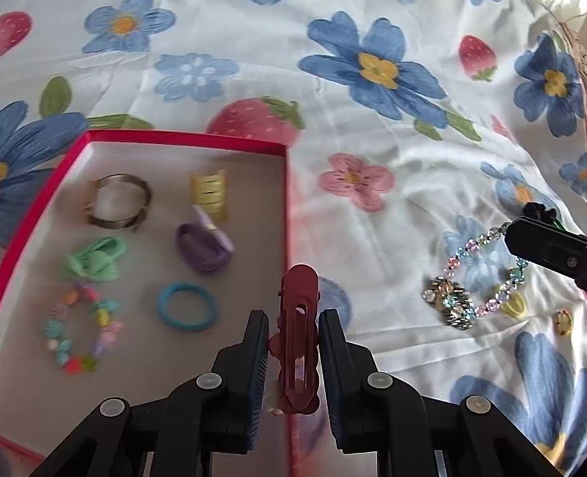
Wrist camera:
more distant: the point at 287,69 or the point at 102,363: The point at 287,69.
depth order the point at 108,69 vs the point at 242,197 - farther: The point at 108,69.
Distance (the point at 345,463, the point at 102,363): 17.3 cm.
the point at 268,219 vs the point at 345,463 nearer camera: The point at 345,463.
